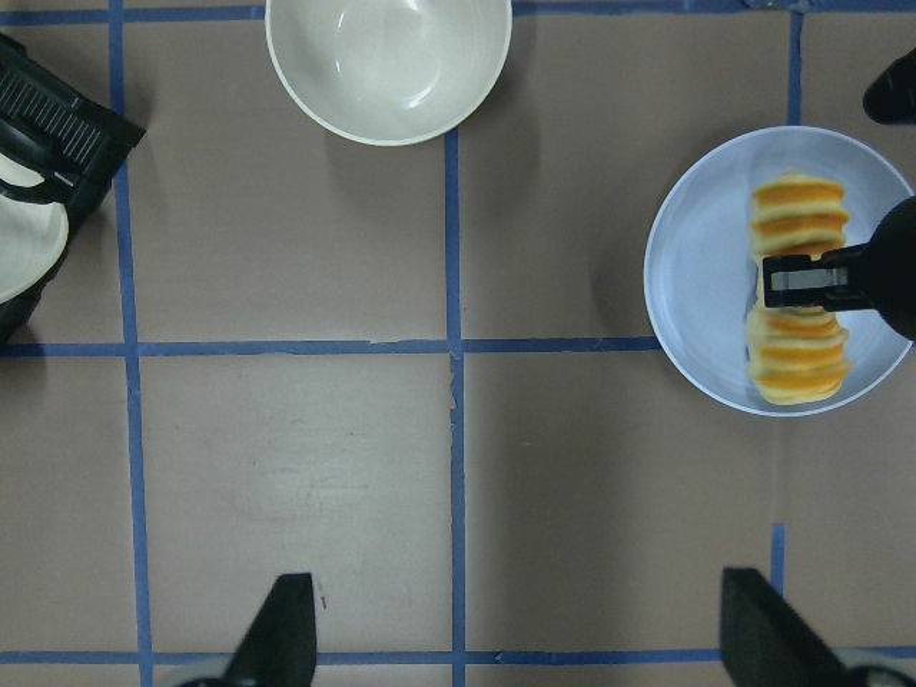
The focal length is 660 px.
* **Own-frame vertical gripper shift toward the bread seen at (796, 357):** up
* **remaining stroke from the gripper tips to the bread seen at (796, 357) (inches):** 11.4
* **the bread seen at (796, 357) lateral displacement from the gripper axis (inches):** 8.4 right
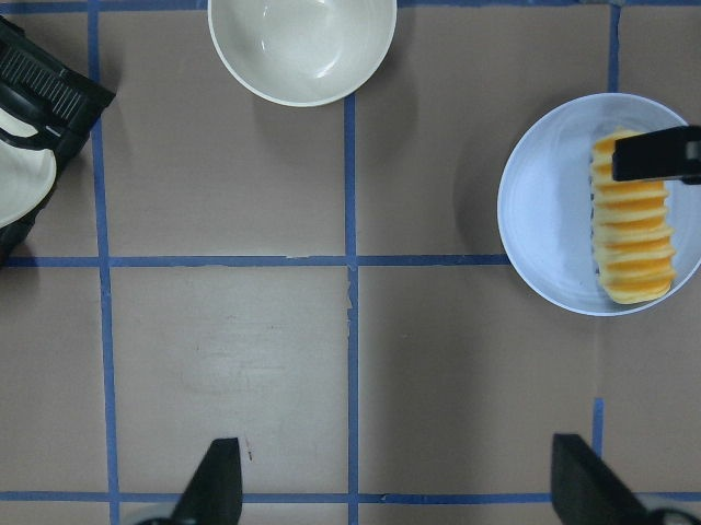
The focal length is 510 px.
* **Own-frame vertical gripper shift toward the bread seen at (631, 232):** up
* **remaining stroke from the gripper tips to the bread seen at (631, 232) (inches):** 11.0
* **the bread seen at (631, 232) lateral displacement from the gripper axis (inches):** 8.9 right
